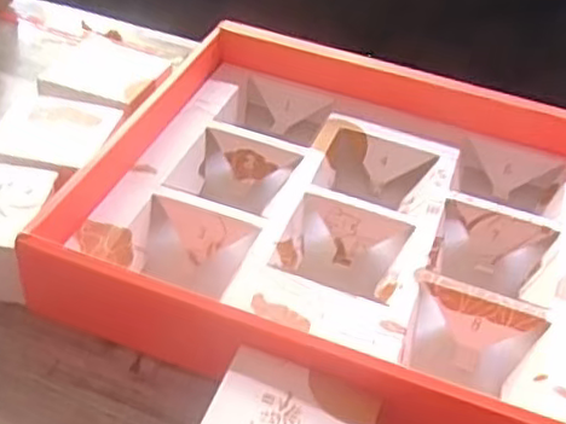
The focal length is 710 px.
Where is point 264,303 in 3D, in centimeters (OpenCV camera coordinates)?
(-1.2, 5.9, 45.1)

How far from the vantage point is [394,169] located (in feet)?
2.01

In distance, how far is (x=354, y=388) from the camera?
399 millimetres

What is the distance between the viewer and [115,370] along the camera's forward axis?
1.474ft

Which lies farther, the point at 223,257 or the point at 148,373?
the point at 223,257

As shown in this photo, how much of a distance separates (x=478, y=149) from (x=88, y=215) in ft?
1.11

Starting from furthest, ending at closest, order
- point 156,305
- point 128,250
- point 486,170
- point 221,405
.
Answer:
point 486,170 → point 128,250 → point 156,305 → point 221,405

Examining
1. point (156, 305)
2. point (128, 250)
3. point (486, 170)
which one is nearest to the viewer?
point (156, 305)

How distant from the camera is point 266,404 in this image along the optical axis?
1.244 feet

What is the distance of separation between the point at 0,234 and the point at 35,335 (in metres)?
0.07

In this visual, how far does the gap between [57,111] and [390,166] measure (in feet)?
0.91

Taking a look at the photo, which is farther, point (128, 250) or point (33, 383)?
point (128, 250)

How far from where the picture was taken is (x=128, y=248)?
489mm

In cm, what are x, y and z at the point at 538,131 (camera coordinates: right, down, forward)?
(21.9, -6.9, 63.2)

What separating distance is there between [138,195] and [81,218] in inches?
1.92

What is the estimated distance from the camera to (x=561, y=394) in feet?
1.40

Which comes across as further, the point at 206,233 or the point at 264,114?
the point at 264,114

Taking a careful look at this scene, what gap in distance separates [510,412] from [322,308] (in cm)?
12.8

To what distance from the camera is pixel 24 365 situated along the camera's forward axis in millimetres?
438

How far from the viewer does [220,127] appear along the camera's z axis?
59.5 cm

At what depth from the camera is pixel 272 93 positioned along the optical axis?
0.67m

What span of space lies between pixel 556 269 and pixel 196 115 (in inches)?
12.19

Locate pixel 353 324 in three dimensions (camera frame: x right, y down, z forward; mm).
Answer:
(44, 71, 448)
